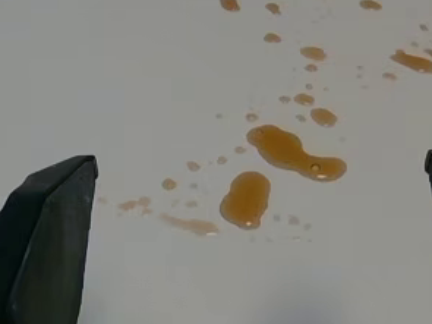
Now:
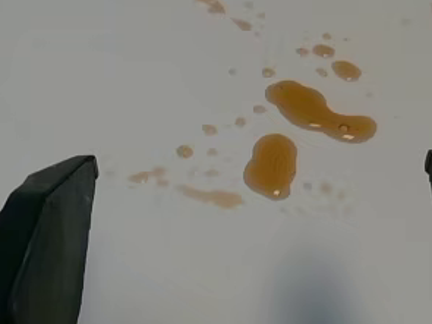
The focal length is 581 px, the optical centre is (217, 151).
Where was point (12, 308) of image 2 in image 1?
on the gripper
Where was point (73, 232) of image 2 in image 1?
on the gripper
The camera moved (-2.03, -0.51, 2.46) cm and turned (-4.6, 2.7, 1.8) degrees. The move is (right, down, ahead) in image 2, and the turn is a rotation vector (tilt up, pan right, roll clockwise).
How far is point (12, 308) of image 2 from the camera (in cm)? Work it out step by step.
Match in image 1: it moves with the camera, so can't triangulate
Depth by eye ≈ 7.8 cm
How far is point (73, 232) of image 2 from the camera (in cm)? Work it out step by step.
Match in image 1: it moves with the camera, so can't triangulate
Depth by eye ≈ 10.8 cm
